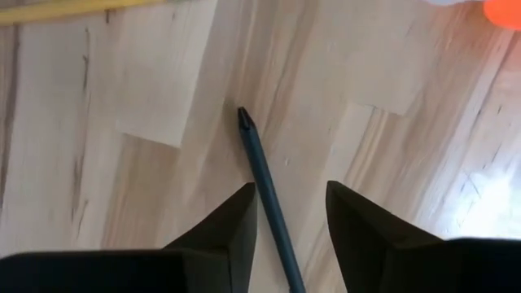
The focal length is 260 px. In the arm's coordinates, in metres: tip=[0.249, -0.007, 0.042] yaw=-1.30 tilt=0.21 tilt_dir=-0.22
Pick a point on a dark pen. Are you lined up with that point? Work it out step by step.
Dark pen: pixel (264, 183)
Going straight down, the gripper lands at: (273, 161)
Error right in the image ≈ -0.006 m
Error up in the image ≈ -0.013 m
Image right, in the arm's axes = (cos(yaw), sin(yaw)) = (cos(-1.30), sin(-1.30)) = (0.267, -0.964)
Image up, in the arm's axes = (-sin(yaw), cos(yaw)) = (0.964, 0.267)
Move = error right * image right + error up * image up = -0.006 * (0.267, -0.964) + (-0.013) * (0.964, 0.267) = (-0.014, 0.002) m
Goal = tip + move = (0.249, -0.007) + (-0.014, 0.002) = (0.235, -0.005) m
Length of the move = sqrt((-0.014)^2 + 0.002^2) = 0.014 m
Lined up (within 0.02 m)? 0.014 < 0.02, so yes
